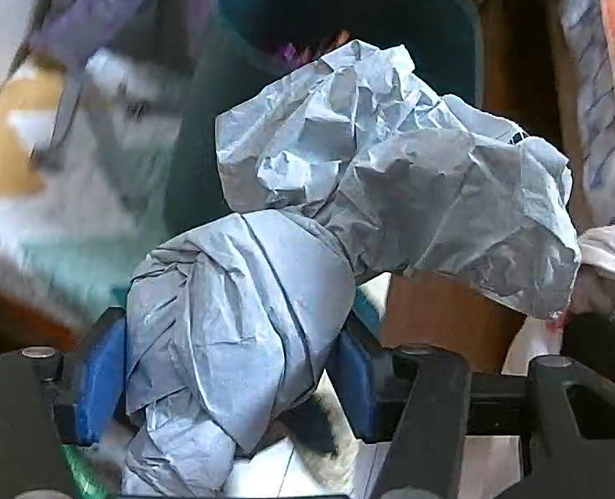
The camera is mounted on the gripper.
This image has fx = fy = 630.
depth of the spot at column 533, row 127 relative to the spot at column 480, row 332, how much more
0.377 m

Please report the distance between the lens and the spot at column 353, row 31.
0.613 m

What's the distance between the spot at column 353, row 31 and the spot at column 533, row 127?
1.122 m

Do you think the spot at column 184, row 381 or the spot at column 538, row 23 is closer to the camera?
the spot at column 184, row 381

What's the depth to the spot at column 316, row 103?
0.139 m

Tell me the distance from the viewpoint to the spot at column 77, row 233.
0.604 m

